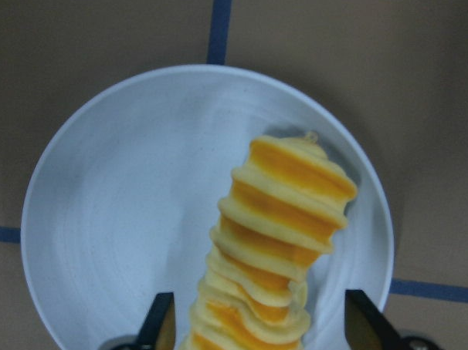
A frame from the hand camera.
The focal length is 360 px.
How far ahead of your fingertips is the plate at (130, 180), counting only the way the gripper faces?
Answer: 82 millimetres
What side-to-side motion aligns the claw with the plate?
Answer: 79 millimetres to the left
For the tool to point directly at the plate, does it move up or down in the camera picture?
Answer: Up
